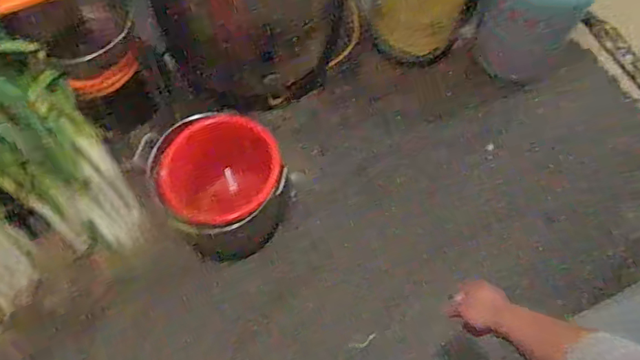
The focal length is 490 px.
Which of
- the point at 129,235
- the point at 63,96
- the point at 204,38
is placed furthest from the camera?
the point at 129,235

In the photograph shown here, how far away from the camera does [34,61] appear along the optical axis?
1.28 m

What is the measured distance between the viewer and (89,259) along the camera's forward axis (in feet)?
5.54

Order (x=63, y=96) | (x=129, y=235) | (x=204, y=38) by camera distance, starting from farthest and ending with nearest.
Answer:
1. (x=129, y=235)
2. (x=204, y=38)
3. (x=63, y=96)

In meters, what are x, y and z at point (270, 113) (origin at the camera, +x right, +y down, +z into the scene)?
(-0.181, -0.245, 1.801)

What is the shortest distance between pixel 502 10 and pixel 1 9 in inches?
60.65

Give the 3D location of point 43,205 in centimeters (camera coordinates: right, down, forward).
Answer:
(-82.5, 7.6, 146.0)

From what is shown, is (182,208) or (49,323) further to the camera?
(49,323)

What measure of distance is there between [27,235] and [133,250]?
0.35 meters

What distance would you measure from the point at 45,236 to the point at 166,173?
48.6 centimetres

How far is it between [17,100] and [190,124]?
43.1 centimetres

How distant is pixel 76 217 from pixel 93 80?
451 mm

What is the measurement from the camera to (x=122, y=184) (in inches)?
65.09

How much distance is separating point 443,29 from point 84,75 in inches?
49.17

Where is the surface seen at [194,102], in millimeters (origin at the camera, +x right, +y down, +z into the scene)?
(-425, -263, 1657)

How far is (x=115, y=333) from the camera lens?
5.484ft

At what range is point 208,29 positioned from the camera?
156.0 cm

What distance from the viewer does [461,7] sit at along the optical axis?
5.660 ft

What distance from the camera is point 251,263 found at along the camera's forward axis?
144.5 centimetres

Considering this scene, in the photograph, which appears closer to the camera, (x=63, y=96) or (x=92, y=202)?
(x=63, y=96)

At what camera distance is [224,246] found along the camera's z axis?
1389mm

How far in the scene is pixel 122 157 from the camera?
1634 mm

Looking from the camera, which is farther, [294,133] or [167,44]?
[294,133]
